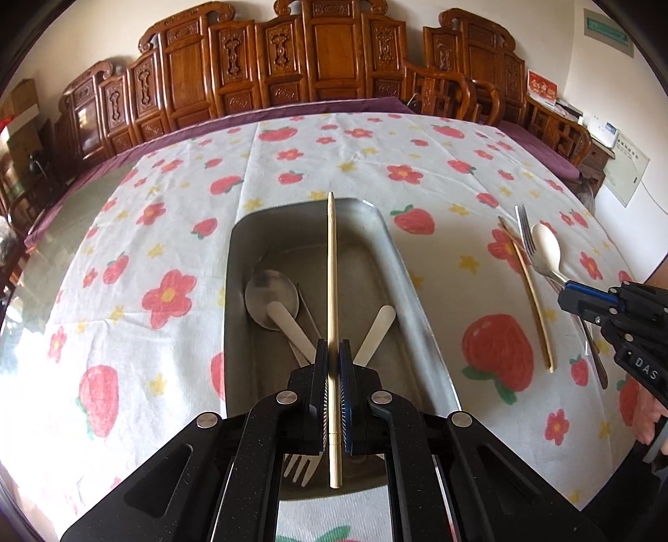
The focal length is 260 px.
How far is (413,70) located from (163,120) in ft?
3.95

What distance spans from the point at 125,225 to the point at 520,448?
1.828 feet

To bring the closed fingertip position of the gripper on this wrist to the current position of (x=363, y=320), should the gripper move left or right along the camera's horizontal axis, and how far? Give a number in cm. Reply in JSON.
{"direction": "right", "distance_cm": 2.4}

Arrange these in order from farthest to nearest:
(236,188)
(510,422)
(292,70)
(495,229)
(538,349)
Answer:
(292,70), (236,188), (495,229), (538,349), (510,422)

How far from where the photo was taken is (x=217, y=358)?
18.7cm

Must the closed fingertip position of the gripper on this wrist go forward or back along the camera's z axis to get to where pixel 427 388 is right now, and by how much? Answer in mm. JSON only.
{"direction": "forward", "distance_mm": 24}

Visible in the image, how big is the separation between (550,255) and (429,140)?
324mm

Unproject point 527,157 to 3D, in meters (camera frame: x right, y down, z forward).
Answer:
(0.483, -0.315, 0.443)

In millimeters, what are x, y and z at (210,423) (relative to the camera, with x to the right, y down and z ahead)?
(-38, 43, 63)

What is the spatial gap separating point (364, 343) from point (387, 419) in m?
0.11

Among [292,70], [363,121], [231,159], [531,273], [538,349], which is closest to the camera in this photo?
[538,349]

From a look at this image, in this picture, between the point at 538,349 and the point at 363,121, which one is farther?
the point at 363,121

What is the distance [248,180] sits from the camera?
33.7 cm

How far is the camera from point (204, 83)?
80.7cm

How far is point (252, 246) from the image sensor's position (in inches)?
8.63

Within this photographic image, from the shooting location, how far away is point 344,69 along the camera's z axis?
0.87 metres

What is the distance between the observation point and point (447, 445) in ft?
0.20

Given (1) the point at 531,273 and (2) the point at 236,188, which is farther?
(2) the point at 236,188

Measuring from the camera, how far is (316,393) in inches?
3.27

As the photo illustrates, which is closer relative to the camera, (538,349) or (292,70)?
(538,349)

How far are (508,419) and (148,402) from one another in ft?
0.97

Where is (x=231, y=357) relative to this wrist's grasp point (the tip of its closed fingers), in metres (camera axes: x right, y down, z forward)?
(-0.061, 0.010, 0.011)

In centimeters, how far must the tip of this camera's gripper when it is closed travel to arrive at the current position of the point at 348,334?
6.8

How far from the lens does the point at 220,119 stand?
2.951 ft

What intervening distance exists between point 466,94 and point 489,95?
142mm

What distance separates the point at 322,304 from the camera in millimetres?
213

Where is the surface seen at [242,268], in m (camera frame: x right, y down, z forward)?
(-0.076, -0.013, 0.207)
